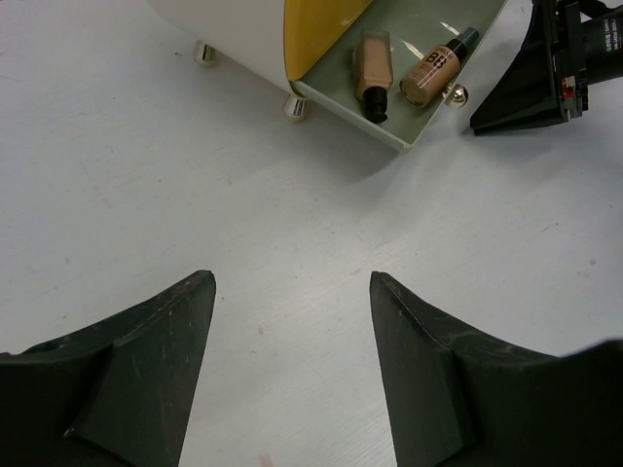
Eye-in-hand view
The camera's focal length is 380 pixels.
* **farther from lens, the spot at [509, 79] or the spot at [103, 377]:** The spot at [509, 79]
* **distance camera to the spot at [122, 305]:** 339 mm
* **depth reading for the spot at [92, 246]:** 356 mm
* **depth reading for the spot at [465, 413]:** 62 mm
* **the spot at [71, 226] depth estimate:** 362 mm
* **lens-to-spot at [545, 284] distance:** 363 mm
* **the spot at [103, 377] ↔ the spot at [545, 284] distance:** 398 mm
